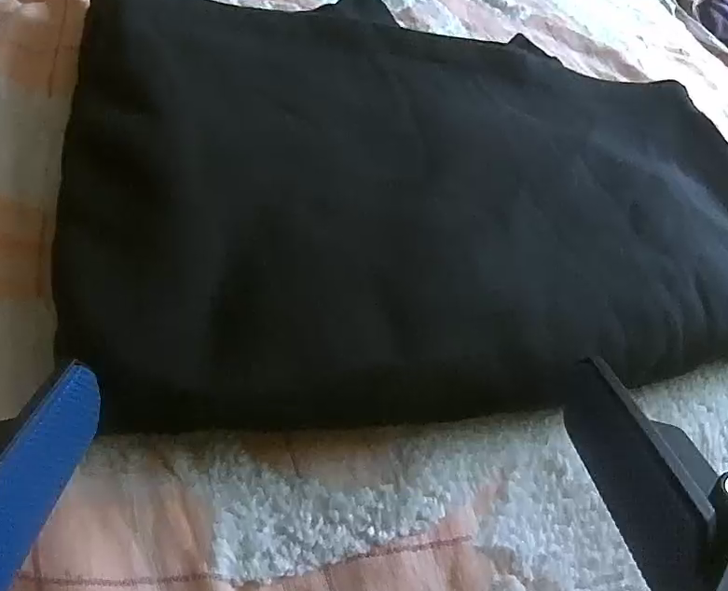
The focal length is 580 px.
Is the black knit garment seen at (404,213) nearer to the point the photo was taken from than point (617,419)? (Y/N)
N

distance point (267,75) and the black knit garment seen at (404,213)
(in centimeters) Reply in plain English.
A string stretched from point (267,75) to the black knit garment seen at (404,213) would measure 9.7 centimeters.

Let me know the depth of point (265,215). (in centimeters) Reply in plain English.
Relative to the camera, point (265,215) sits at a depth of 17.8 centimeters.

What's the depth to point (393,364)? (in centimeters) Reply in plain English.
Point (393,364) is at a depth of 16.5 centimeters.

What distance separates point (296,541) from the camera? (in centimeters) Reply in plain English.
The estimated depth of point (296,541) from the camera is 15.3 centimeters.

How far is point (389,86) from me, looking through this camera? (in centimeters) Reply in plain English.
From the viewpoint of this photo, point (389,86) is 27.3 centimeters away.

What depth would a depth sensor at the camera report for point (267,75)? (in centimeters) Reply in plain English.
Measured from the camera, point (267,75) is 24.5 centimeters away.

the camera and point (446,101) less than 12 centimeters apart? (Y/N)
N

